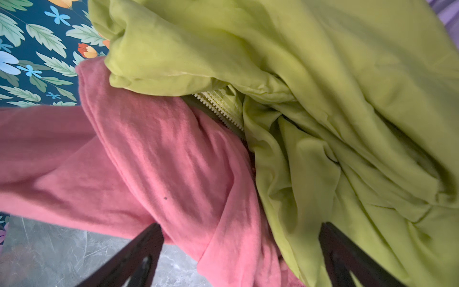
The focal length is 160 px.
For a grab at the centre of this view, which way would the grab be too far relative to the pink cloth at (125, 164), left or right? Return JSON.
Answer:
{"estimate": "right"}
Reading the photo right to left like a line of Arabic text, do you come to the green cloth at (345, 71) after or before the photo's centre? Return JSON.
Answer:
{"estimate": "before"}
